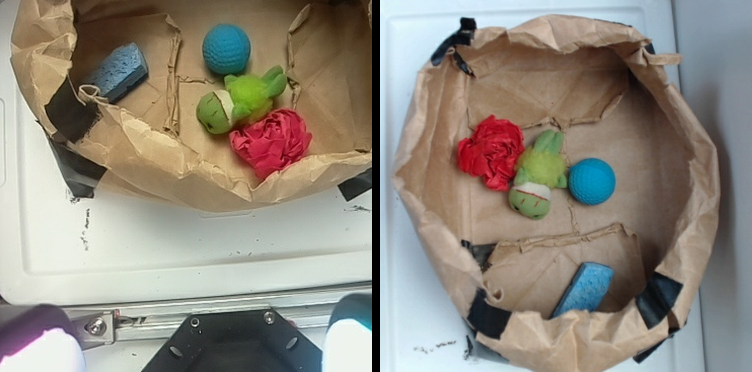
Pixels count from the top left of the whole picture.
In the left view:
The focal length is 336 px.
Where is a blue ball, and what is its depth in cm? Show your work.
Pixel: (227, 47)
Opposite edges: (222, 25), (230, 73)
Apparent size = √((230 - 222)² + (73 - 25)²) = 49 px
True size ≈ 3.9 cm
Depth = focal length × true size / apparent size = 336 × 3.9 / 49 = 26.7 cm
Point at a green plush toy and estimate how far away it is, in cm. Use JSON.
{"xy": [235, 99], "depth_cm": 26.4}
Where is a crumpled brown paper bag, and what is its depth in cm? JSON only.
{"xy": [147, 147], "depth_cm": 17.0}
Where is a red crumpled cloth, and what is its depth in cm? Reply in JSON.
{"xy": [272, 140], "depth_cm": 25.7}
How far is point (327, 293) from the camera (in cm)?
27.9
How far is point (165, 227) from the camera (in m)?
0.288
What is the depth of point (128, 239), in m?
0.288
